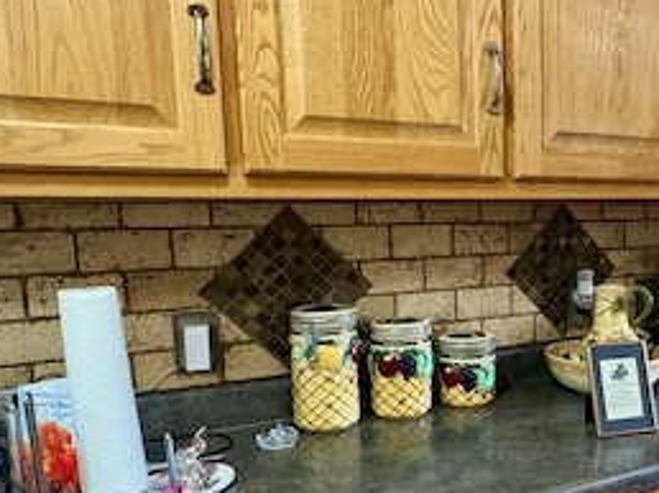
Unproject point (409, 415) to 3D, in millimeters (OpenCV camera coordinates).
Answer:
(179, 360, 1405)

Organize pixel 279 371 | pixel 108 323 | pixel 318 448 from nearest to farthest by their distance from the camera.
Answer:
pixel 108 323
pixel 318 448
pixel 279 371

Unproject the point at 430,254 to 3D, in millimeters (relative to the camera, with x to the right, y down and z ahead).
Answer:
(255, 20, 1612)

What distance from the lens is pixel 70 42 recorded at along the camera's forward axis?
1.10 metres

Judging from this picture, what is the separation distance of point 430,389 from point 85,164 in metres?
0.77

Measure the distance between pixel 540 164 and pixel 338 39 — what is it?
0.45 m

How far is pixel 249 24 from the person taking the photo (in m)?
1.16

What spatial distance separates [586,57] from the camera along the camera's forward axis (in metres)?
1.32

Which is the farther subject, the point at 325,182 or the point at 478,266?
the point at 478,266

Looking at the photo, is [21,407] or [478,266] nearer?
[21,407]

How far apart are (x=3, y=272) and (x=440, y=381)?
840mm

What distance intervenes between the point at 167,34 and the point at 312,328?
578 millimetres

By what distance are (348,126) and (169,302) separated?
1.78 ft

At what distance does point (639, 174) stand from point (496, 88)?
40 cm

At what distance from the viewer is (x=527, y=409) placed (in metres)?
1.38

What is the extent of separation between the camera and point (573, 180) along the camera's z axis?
4.36ft

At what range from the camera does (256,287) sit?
1520mm

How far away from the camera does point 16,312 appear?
140 centimetres

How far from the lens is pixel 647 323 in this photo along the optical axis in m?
1.80

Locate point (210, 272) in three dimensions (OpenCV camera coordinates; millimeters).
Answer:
(-219, 59, 1501)

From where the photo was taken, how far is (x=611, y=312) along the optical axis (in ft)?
4.53

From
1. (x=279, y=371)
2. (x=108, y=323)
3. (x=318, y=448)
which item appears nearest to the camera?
(x=108, y=323)

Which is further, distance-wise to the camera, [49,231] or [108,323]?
[49,231]
